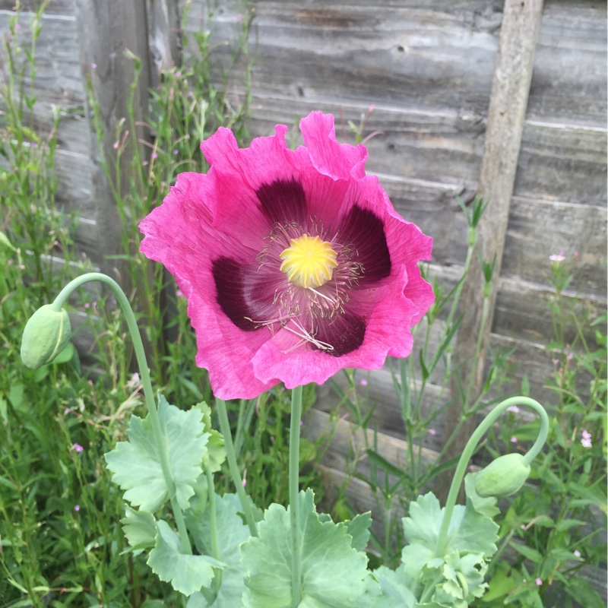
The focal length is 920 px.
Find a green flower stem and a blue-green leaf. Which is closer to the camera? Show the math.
Green flower stem: at (144, 384), depth: about 31.8 cm
Blue-green leaf: at (147, 457), depth: about 36.3 cm
Comparison: 31.8 < 36.3
Closer to the camera: green flower stem
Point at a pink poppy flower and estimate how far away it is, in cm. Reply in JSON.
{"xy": [290, 260], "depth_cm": 32.7}
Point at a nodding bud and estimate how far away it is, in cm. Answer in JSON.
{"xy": [45, 336], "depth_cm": 30.1}
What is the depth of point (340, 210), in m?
0.33
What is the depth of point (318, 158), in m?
0.30
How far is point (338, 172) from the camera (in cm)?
30.3
